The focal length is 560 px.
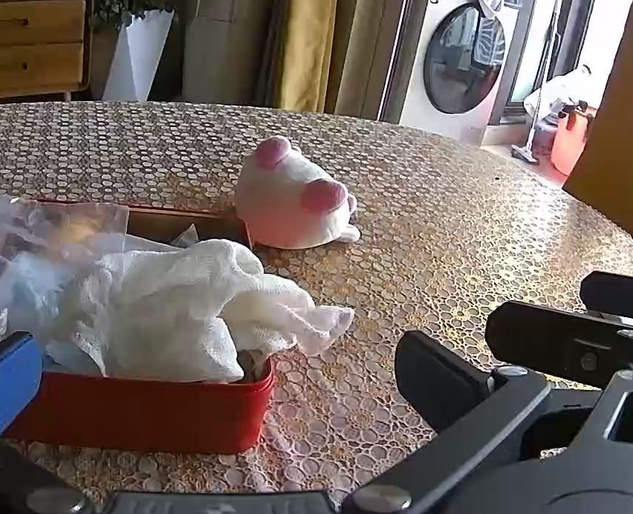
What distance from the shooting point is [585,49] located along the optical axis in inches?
105.18

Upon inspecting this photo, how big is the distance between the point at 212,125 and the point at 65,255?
437 millimetres

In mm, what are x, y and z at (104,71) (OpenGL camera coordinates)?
(-713, 631, -1723)

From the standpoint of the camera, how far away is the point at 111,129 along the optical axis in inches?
26.48

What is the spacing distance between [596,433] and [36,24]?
1.791 metres

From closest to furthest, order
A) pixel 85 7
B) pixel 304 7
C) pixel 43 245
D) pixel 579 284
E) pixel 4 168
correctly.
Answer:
pixel 43 245 < pixel 4 168 < pixel 579 284 < pixel 85 7 < pixel 304 7

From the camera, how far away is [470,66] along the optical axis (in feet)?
6.936

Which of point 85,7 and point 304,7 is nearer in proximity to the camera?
point 85,7

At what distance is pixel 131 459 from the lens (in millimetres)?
304

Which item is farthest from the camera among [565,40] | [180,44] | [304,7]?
[565,40]

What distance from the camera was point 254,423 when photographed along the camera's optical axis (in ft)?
1.039

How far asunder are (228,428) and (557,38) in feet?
9.585

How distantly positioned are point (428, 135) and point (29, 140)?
0.622 m

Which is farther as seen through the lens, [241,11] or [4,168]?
[241,11]

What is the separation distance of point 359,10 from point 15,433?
1743 millimetres

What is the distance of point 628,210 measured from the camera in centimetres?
96.9

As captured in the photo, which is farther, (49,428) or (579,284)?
(579,284)

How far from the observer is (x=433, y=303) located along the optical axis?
51.2 cm

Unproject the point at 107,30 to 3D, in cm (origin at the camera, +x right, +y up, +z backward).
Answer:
(-66.7, 73.7, -161.4)

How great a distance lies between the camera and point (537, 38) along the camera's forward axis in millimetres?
2490

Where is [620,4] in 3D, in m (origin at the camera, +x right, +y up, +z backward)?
(1.693, 1.261, -2.432)

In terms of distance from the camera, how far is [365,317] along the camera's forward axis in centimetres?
47.3

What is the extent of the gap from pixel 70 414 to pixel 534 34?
9.068 ft
